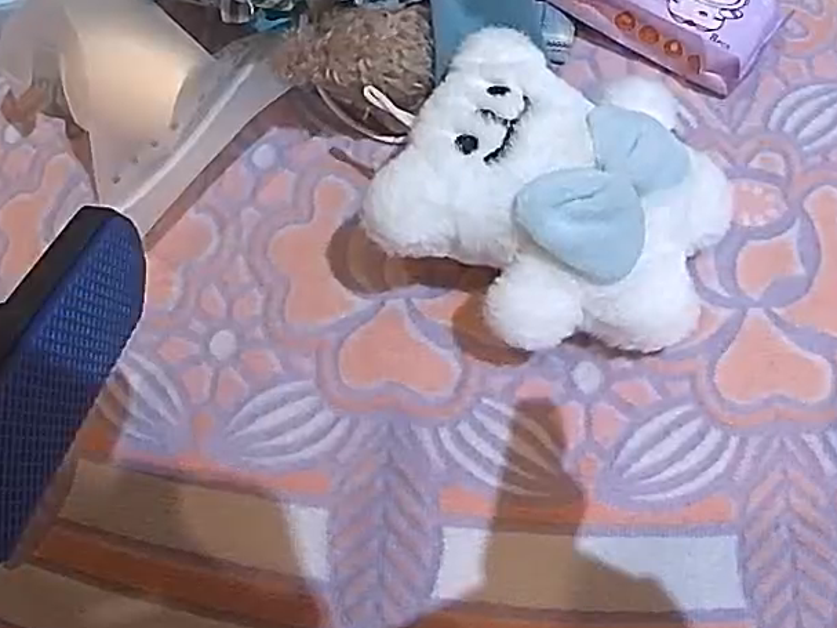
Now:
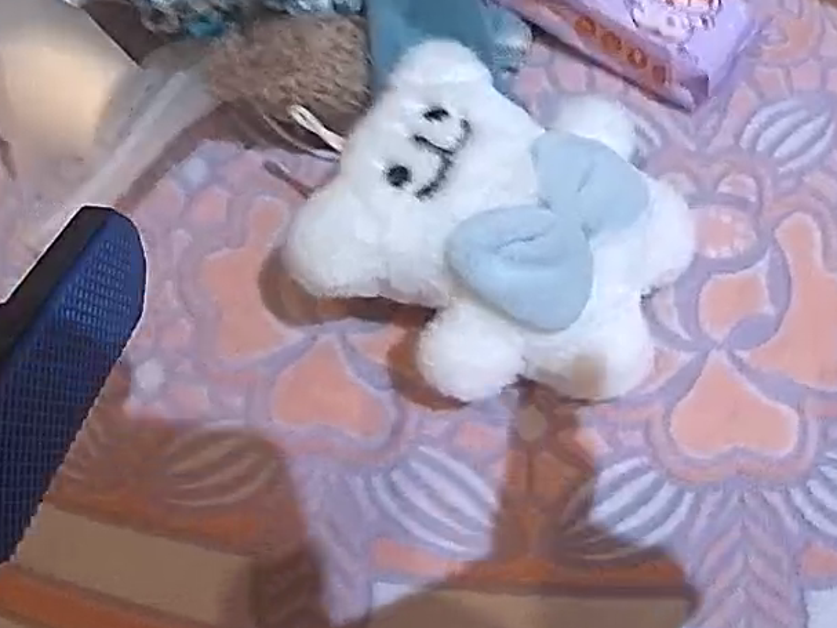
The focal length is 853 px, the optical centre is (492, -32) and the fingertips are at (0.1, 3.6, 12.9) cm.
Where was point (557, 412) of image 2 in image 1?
[610, 364]
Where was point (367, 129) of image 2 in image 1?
[435, 105]
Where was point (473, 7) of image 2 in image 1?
out of view
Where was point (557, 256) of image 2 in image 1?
[613, 211]
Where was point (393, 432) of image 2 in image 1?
[458, 387]
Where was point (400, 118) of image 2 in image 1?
[466, 93]
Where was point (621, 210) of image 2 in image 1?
[667, 173]
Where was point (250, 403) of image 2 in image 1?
[319, 365]
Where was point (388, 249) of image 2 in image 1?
[458, 210]
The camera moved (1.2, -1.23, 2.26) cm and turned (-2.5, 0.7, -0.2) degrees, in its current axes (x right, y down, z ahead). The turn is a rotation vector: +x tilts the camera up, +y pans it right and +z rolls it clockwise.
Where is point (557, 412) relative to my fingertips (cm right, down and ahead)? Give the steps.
In image 1: (610, 364)
Lens distortion: too large to triangulate
Depth by eye ≈ 18.3 cm
Right of the camera ≈ 1.5 cm
Down from the camera ≈ 10.5 cm
From the fingertips = (right, down, depth) - fingertips = (1.5, 10.5, 18.3) - (0.1, 3.6, 12.9) = (1.4, 6.9, 5.4) cm
If I closed now, would that point be between the fingertips? no
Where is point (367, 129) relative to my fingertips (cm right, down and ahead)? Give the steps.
In image 1: (435, 105)
Lens distortion: small
Without the rotation = (435, 105) rotated by (2.5, -0.7, 0.2) degrees = (424, 67)
Shift in y = 67 - 129 = -62 px
Pixels from centre = 67 - (-32) = 99 px
Depth = (focal length · move down - pixels from centre · move ahead) / shift = (853 · (-1.23) - 99 · 2.26) / (-62) = (-1049.19 - 223.74) / (-62) = -1272.93 / (-62) = 20.5 cm
Right of the camera = (x - centre x) · depth / focal length = (367 - 492) · 20.5 / 853 = -3.0 cm
Down from the camera = (y - centre y) · depth / focal length = (129 - (-32)) · 20.5 / 853 = 3.9 cm
From the fingertips = (right, down, depth) - fingertips = (-3.0, 3.9, 20.5) - (0.1, 3.6, 12.9) = (-3.1, 0.3, 7.6) cm
If I closed now, would that point be between the fingertips? no
